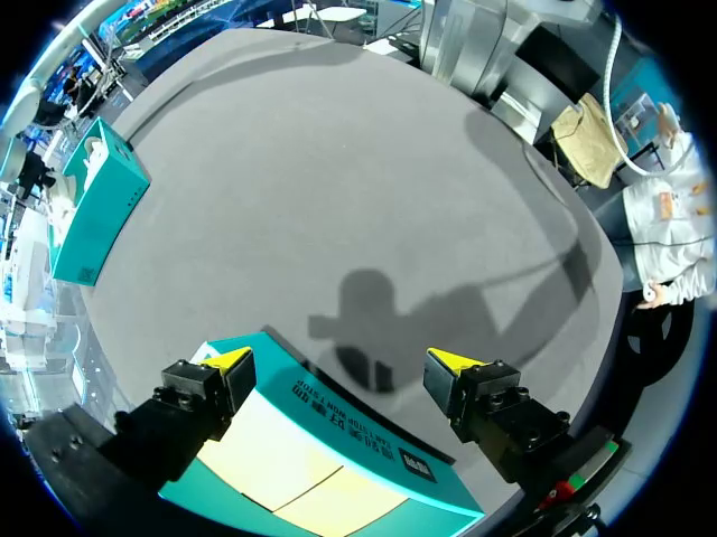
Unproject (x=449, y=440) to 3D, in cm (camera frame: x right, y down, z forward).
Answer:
(15.1, 26.4, 26.9)

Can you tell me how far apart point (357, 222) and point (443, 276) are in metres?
0.142

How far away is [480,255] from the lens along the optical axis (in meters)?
0.319

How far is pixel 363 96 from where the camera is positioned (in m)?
0.376

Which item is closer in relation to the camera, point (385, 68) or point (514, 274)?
point (514, 274)

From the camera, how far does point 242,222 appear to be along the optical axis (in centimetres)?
33.0

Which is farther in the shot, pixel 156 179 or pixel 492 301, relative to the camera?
pixel 156 179

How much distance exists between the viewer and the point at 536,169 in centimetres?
34.9

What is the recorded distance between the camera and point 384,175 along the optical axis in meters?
0.342

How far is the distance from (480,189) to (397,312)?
0.246 metres

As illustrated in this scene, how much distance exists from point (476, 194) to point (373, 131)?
0.203 m

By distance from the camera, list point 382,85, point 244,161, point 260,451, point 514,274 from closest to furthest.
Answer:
point 260,451, point 514,274, point 244,161, point 382,85

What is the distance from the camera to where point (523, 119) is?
645mm

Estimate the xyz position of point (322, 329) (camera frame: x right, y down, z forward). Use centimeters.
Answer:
(-3.8, 8.0, 30.2)

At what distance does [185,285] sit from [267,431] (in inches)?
10.11

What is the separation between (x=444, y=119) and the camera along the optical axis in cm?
36.6

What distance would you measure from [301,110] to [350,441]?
19.99 inches

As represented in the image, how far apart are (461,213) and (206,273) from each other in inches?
15.79

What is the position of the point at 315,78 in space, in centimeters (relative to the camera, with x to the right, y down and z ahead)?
(-7.8, -41.2, 39.0)

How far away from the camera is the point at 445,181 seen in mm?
340

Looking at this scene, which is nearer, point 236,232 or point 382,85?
point 236,232

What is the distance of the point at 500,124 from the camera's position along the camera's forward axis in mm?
368

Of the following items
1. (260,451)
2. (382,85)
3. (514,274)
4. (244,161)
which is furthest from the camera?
(382,85)
